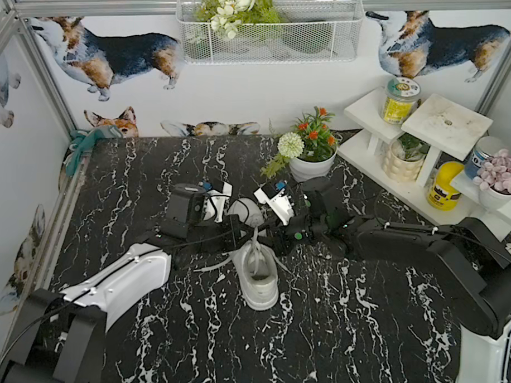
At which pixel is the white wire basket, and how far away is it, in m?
(312, 26), 0.857 m
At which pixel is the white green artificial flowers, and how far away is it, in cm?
(235, 1), 80.1 cm
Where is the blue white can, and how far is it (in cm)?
(485, 148), 87.2 cm
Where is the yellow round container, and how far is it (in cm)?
(443, 196), 100.5 cm
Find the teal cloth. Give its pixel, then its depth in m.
(82, 141), 1.203 m
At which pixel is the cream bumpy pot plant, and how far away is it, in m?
(402, 163), 1.064 m
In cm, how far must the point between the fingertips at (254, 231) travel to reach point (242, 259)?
6.7
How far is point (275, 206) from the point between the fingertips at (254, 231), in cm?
8.1
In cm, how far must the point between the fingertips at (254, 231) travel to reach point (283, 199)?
9.6
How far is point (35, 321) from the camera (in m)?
0.455
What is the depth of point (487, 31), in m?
1.024
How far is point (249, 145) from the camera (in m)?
1.224
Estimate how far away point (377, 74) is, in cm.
112.0
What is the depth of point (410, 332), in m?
0.872
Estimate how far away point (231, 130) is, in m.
1.263
